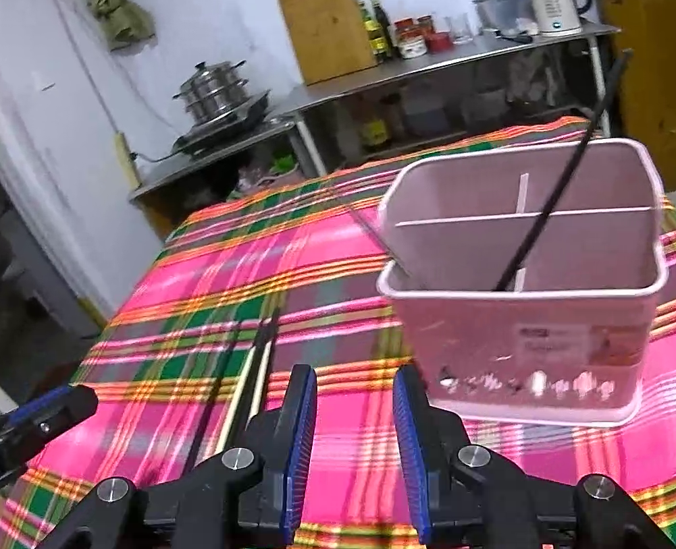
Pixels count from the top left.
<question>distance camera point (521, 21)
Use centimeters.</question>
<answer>113.9 centimeters</answer>
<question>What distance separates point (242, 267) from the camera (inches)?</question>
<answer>20.9 inches</answer>
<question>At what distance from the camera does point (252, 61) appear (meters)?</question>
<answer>1.566 meters</answer>
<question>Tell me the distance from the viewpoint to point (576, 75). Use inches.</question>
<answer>50.2 inches</answer>
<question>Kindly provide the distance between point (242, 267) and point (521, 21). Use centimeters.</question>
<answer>129.3 centimeters</answer>
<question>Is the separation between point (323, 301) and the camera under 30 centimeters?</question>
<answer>no</answer>
